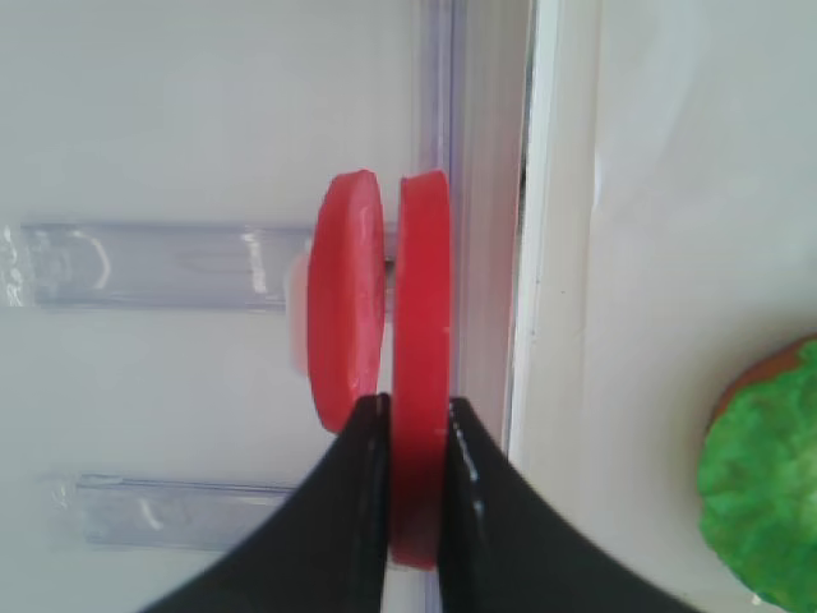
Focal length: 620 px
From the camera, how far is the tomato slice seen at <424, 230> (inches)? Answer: Roughly 4.1 inches.
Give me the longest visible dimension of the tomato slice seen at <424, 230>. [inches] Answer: Roughly 2.6 inches.
